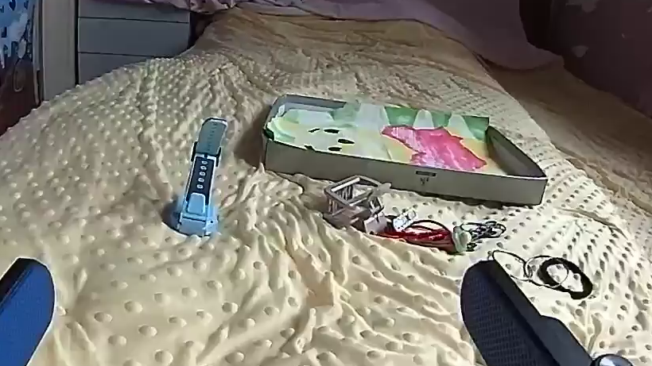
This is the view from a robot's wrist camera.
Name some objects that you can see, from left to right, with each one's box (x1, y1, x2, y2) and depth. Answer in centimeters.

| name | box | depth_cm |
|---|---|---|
| rectangular metal tray | [264, 94, 547, 206] | 50.4 |
| red cord | [378, 220, 456, 252] | 44.1 |

